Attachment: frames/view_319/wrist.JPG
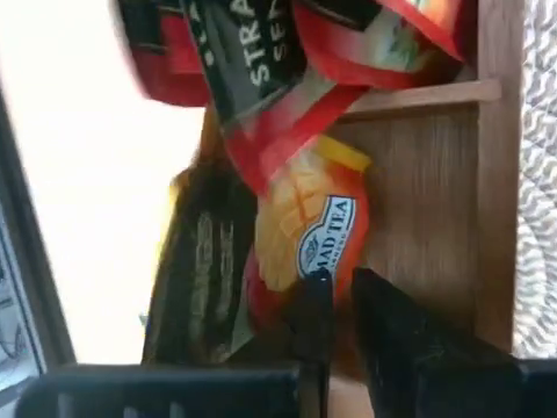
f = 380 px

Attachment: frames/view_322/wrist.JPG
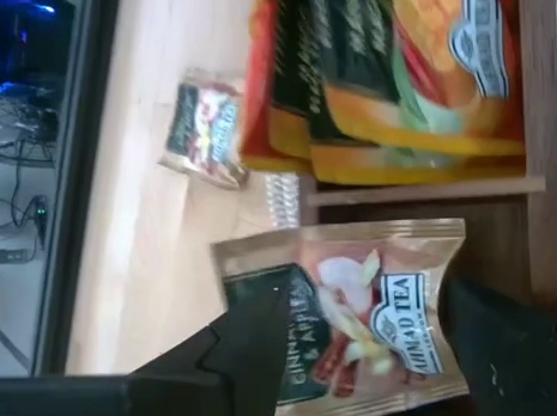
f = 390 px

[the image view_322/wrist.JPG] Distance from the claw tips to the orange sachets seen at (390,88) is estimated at 5cm.
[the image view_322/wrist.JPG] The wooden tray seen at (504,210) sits 4cm from the gripper's fingertips.
